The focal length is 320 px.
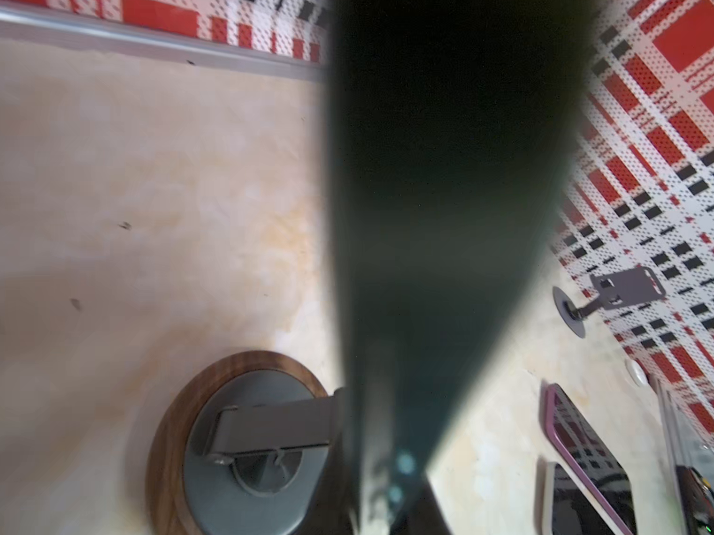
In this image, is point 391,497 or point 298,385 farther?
point 298,385

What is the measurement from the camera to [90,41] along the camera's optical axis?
226 mm

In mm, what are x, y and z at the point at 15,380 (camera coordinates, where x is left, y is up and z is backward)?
(131, -41, -127)

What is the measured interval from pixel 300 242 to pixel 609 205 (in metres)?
0.637

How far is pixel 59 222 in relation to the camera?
6.42 inches

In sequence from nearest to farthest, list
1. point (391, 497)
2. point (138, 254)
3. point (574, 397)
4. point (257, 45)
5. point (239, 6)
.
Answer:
point (391, 497) < point (138, 254) < point (239, 6) < point (257, 45) < point (574, 397)

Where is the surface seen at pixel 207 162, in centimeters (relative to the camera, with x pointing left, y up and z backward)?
(10.8, 7.1, -23.3)

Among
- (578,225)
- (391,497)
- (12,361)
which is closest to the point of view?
(391,497)

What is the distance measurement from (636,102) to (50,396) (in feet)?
2.580

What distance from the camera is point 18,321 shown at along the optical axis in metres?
0.137

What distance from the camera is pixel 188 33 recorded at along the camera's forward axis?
0.322 meters

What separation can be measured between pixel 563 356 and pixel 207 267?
47.2 centimetres

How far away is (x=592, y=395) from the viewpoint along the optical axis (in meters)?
0.436

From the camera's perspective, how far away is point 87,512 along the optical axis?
4.77 inches

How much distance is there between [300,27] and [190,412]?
0.431m

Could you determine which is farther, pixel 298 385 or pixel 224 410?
pixel 298 385

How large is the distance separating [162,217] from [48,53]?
121 mm

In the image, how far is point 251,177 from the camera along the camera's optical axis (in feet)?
0.827

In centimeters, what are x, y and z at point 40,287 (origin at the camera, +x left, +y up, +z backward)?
(14.1, -0.8, -14.7)

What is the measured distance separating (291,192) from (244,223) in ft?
0.186

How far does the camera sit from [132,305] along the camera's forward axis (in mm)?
164

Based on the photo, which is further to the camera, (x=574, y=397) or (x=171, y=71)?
(x=574, y=397)

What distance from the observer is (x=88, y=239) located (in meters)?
0.167
